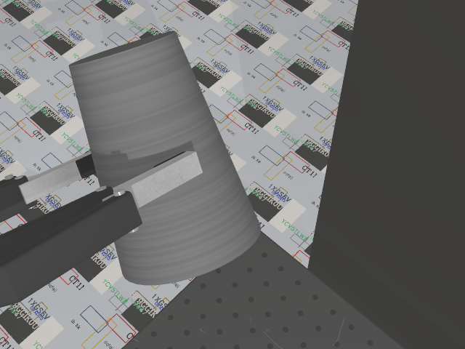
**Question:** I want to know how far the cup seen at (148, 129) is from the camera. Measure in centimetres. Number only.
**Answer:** 30.6

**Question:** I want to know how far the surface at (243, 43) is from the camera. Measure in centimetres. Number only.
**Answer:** 196.6

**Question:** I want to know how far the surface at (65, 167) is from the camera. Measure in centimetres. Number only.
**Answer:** 35.4

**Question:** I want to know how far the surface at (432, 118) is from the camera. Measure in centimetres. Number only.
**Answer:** 53.2

